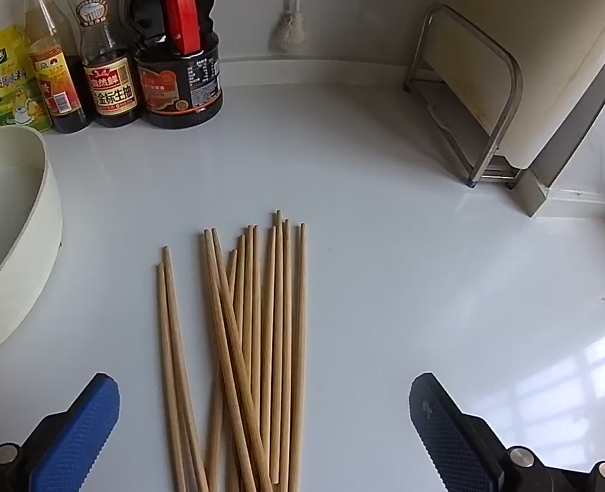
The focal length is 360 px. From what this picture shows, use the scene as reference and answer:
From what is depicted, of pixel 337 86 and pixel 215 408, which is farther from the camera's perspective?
pixel 337 86

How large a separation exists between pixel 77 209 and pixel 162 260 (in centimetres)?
12.9

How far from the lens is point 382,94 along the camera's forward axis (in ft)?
1.667

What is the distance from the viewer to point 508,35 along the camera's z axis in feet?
0.947

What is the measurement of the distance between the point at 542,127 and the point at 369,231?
21.8 centimetres

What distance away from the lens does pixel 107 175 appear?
0.364 meters

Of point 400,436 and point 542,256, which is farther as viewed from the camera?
point 542,256

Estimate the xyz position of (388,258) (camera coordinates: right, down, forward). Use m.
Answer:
(0.082, 0.011, 0.334)

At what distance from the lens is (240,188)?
364 mm

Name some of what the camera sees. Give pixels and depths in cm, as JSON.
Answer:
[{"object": "cutting board", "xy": [490, 87], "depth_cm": 33.9}]

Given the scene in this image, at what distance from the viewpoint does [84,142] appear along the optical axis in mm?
397

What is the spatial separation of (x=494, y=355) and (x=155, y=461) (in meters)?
0.301

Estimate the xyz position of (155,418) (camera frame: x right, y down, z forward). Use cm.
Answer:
(-10.7, 12.6, 22.7)

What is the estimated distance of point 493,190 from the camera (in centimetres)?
41.4

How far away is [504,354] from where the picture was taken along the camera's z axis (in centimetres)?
28.9

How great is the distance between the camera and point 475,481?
2.50 inches

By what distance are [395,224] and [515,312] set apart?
0.157 metres

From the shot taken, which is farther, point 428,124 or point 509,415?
point 428,124
